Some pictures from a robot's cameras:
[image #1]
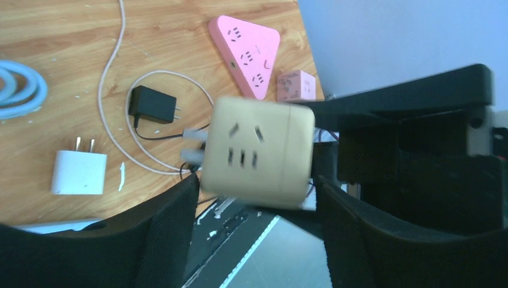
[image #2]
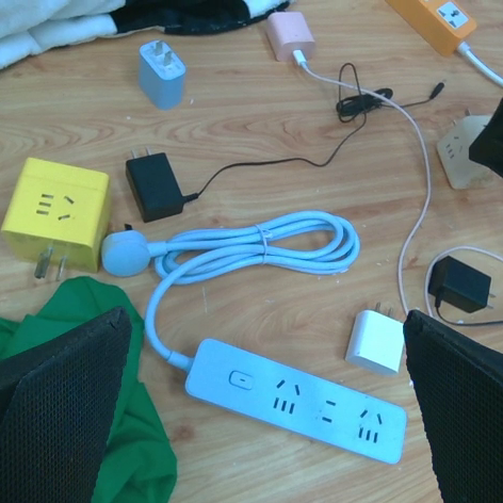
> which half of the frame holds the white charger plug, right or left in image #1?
Left
